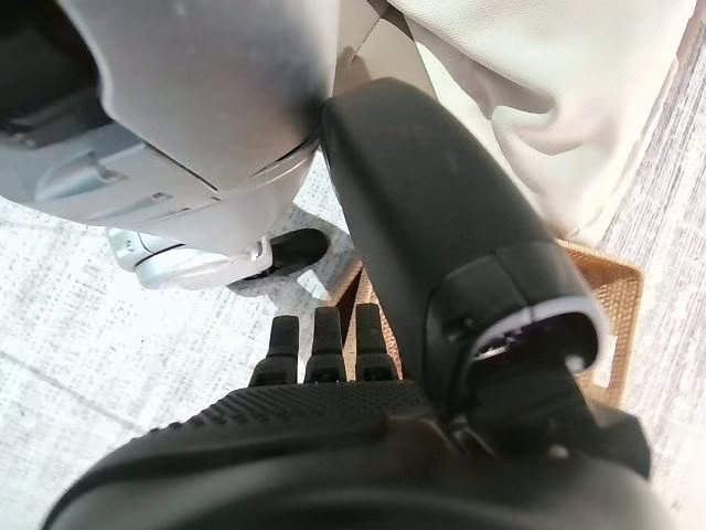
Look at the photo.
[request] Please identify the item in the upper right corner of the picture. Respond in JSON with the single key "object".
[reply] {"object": "white fabric"}
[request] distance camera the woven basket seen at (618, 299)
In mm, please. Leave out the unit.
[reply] 655
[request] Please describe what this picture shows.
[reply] A black robotic hand is seen from above near a woven basket and white fabric, with white and grey robot parts at the left over a light-coloured, streaked surface.
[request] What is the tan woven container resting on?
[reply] The light-coloured, streaked surface
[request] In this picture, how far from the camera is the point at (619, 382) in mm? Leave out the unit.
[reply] 621
